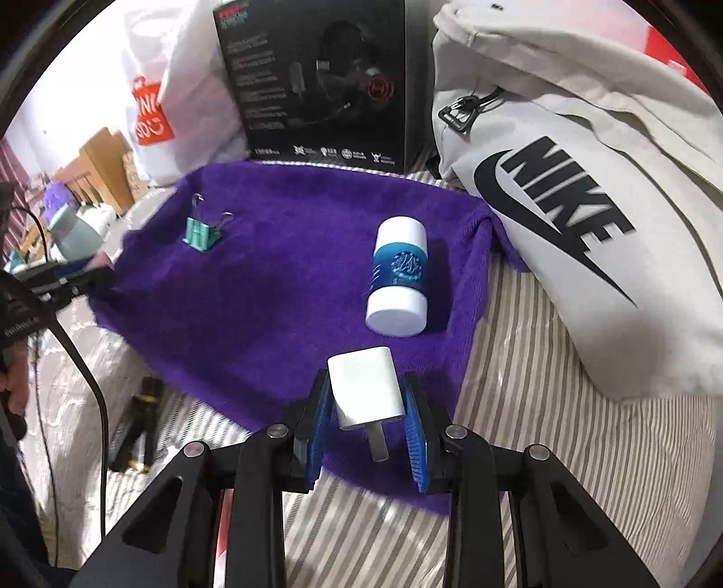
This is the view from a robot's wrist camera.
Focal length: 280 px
Determine whether the point at (x=588, y=336) or the point at (x=377, y=194) is closer to the camera. point at (x=588, y=336)
Tell me the distance between the camera and the point at (x=150, y=262). I need it in centimetres. Leave out the unit. 22.7
So how far away from us is the point at (x=546, y=131) in this picture, in centimetres? Leave out the unit. 12.3
Length of the straight line joining the point at (x=377, y=194) and the point at (x=588, y=336), in centimetres? Leave out the unit. 19.6
What's the distance to the point at (x=281, y=227) from the camera position, in centimetres? Leave out the unit. 23.6
